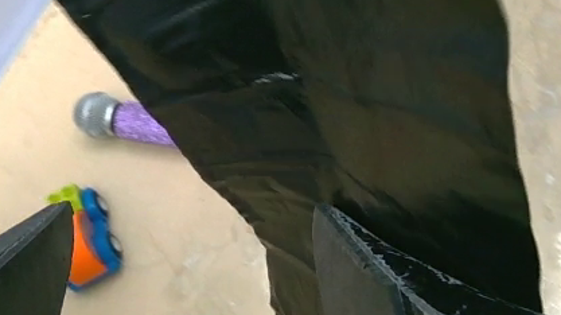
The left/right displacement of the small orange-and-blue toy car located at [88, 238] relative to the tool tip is 11.1 cm to the left.
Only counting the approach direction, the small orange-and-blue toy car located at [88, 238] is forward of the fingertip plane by 16.6 cm.
